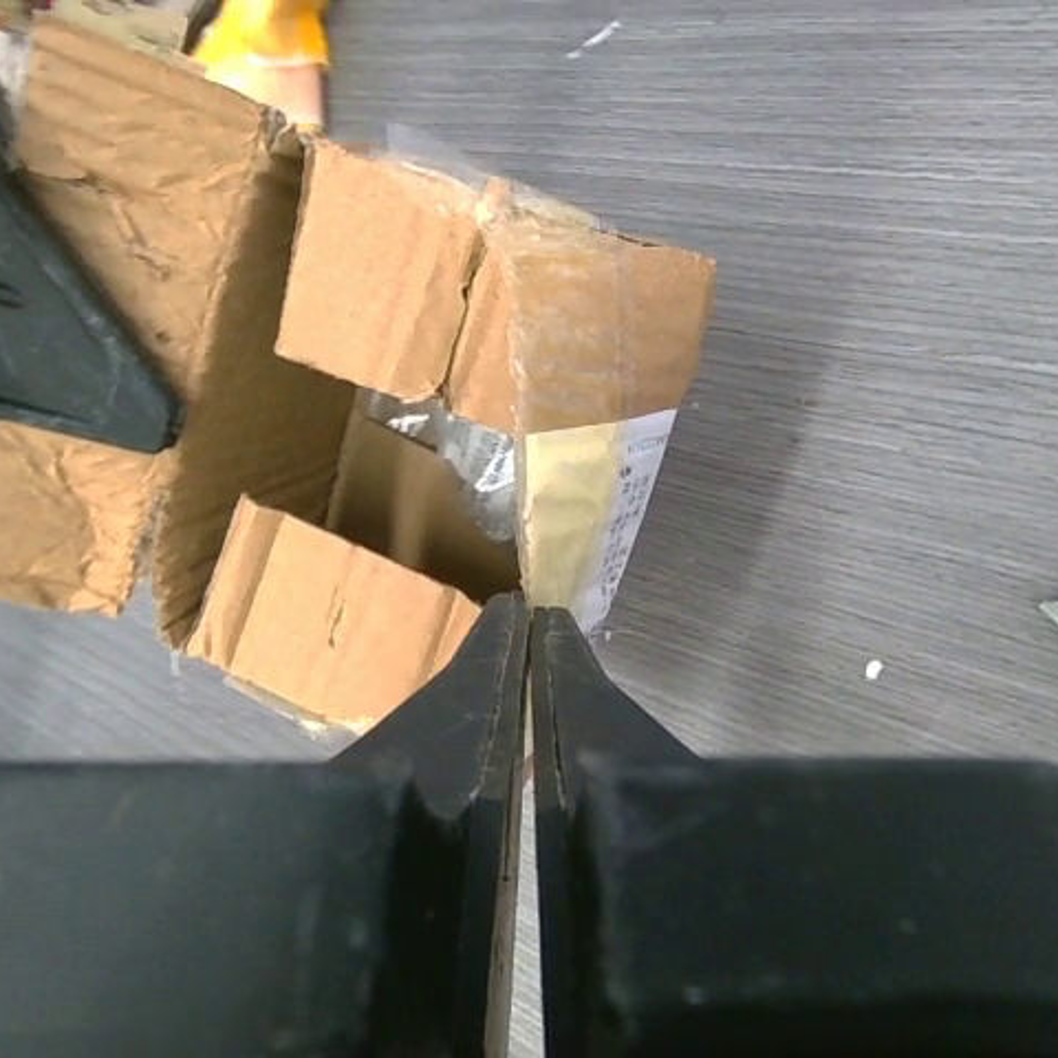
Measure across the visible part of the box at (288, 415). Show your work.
Actual span ≈ 11.5 cm
Edge pixels: (203, 657), (381, 156)
Span in pixels = sqrt((381 - 203)^2 + (657 - 156)^2) = 532 px
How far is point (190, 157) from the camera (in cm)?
15.5
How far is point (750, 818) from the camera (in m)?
0.033
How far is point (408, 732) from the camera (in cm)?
8.9
